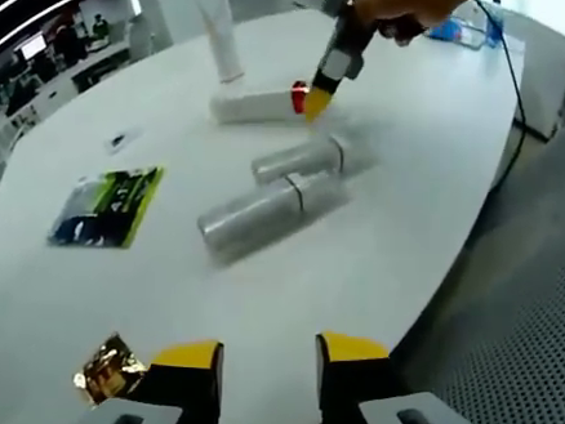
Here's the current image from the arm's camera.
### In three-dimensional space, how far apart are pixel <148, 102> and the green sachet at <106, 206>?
around 30.9 centimeters

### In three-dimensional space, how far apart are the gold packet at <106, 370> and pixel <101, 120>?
around 53.1 centimeters

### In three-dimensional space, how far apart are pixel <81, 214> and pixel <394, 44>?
around 76.3 centimeters

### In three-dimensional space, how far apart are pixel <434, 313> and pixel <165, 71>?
around 78.8 centimeters

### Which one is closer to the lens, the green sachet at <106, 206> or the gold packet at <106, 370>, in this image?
the gold packet

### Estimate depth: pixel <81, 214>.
around 27.0 centimeters

